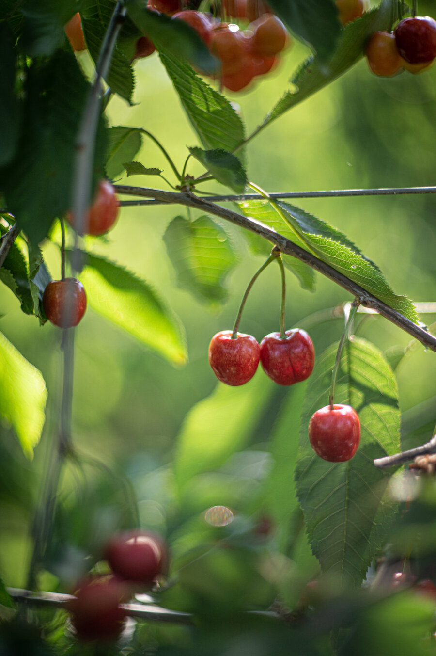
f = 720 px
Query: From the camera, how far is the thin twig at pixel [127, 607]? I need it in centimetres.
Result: 25.7 cm
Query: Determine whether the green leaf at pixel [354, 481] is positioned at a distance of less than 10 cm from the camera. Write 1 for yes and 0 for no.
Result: 0
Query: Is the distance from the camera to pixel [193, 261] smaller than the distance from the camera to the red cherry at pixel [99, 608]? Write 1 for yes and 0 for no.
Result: 0
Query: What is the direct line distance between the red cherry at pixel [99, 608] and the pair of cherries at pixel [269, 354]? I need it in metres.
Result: 0.110 m
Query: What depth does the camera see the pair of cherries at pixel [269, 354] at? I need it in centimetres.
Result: 28.1 cm
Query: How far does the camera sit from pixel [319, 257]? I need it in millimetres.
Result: 247 mm
